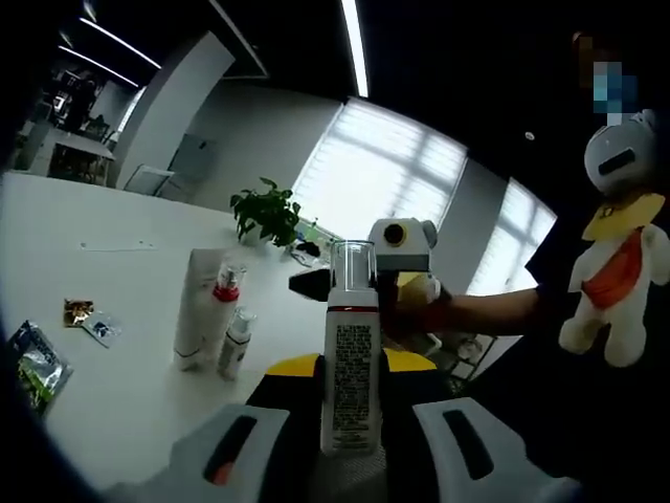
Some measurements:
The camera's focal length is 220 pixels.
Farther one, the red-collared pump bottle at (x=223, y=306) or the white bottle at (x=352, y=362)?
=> red-collared pump bottle
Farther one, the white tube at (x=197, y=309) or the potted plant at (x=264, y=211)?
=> potted plant
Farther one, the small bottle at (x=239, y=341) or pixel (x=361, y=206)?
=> pixel (x=361, y=206)
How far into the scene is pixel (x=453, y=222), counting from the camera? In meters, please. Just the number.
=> 2.366
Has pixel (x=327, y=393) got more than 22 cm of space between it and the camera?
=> no
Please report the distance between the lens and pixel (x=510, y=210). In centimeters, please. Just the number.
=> 223.9
